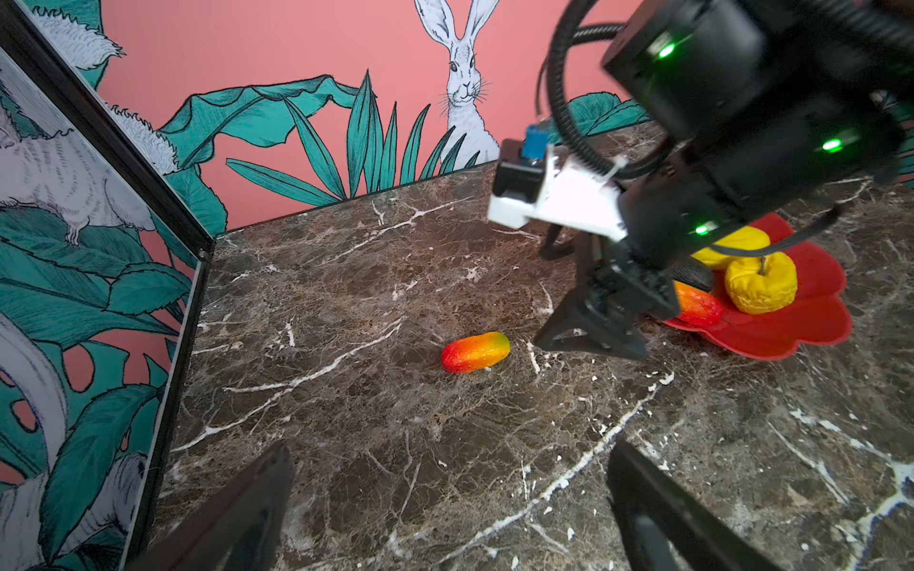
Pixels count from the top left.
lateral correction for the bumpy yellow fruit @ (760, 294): Right
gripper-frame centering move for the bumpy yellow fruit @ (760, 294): Right 35.2 cm and down 9.1 cm
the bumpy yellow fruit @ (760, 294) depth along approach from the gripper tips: 24.7 cm
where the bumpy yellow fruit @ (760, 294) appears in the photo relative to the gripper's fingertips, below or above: Above
